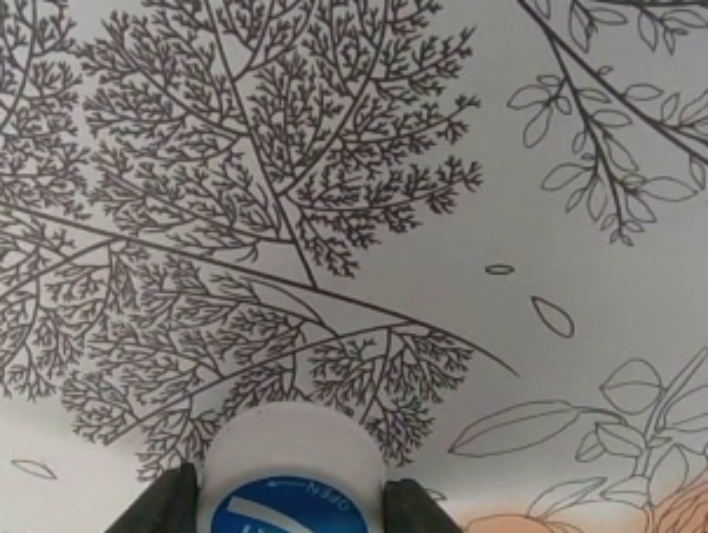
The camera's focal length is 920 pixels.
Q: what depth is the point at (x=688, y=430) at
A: roughly 144 mm
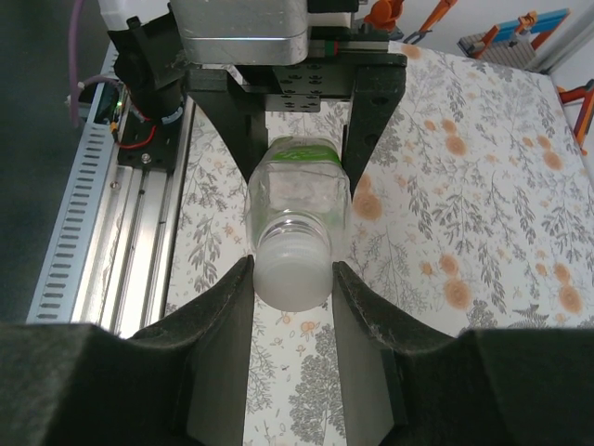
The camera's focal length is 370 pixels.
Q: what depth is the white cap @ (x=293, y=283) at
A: roughly 142 mm
